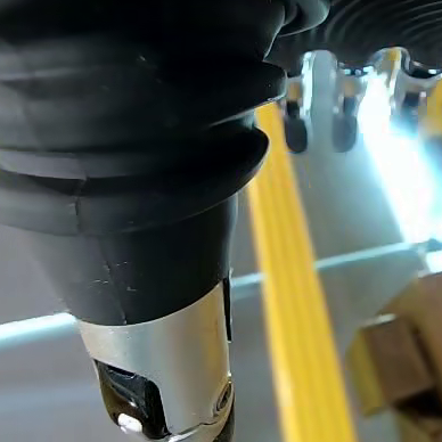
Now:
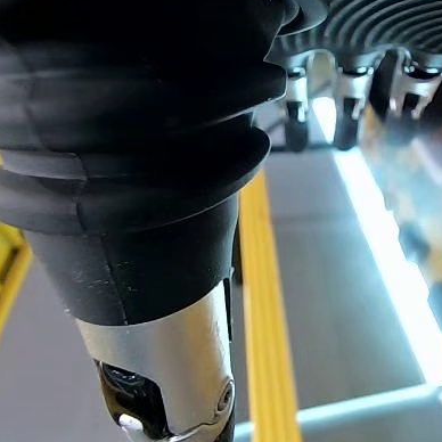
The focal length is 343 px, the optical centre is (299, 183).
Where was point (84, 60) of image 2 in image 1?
on the gripper
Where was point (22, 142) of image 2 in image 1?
on the gripper
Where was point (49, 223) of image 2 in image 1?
on the gripper
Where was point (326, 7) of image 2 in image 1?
on the gripper
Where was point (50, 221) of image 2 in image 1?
on the gripper
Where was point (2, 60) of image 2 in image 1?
on the gripper
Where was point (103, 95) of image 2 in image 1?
on the gripper
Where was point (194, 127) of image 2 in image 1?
on the gripper
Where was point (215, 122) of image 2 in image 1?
on the gripper
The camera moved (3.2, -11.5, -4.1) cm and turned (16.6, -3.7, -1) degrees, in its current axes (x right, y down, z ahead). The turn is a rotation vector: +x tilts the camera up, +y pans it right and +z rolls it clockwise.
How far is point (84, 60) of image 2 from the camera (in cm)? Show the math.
In image 1: it moves with the camera, so can't triangulate
Depth: about 4.9 cm
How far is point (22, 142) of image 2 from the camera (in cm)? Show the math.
In image 1: it moves with the camera, so can't triangulate
Depth: about 5.2 cm
